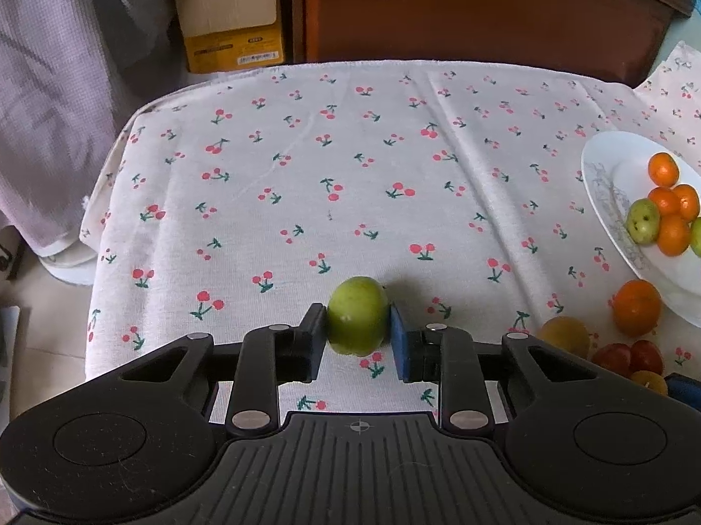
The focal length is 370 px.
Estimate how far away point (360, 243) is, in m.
0.200
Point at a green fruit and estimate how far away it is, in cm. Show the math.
Location: (359, 303)
Opposite edges: (357, 276), (357, 355)
Apparent span = 355 - 276 = 79 px
Real span ≈ 3.1 cm
Depth = focal length × real span / apparent span = 370 × 3.1 / 79 = 14.5 cm
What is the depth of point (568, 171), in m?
0.254
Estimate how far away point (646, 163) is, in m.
0.267
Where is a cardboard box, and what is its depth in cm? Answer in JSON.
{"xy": [231, 24], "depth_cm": 37.7}
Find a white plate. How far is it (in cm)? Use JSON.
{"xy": [616, 180], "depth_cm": 24.7}
